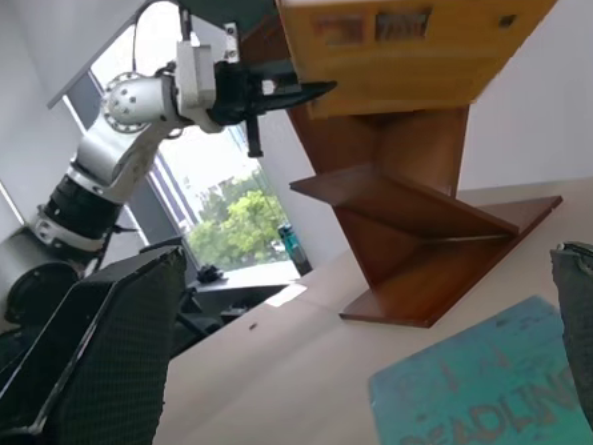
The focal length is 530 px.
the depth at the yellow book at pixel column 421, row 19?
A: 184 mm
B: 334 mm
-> B
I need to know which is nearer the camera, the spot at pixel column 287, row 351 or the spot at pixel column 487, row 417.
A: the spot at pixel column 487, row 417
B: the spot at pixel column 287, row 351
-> A
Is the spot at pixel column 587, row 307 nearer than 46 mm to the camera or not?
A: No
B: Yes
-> A
